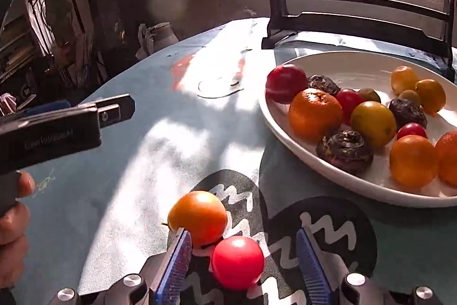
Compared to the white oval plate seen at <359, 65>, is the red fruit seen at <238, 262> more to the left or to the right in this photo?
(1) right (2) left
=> (2) left
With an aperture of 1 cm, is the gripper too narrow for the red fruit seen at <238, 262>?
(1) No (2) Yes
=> (2) Yes
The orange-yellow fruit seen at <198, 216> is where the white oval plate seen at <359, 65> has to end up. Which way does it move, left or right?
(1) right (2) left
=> (2) left
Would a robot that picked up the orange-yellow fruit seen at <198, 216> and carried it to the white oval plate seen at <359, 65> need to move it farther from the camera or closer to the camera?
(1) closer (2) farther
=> (2) farther
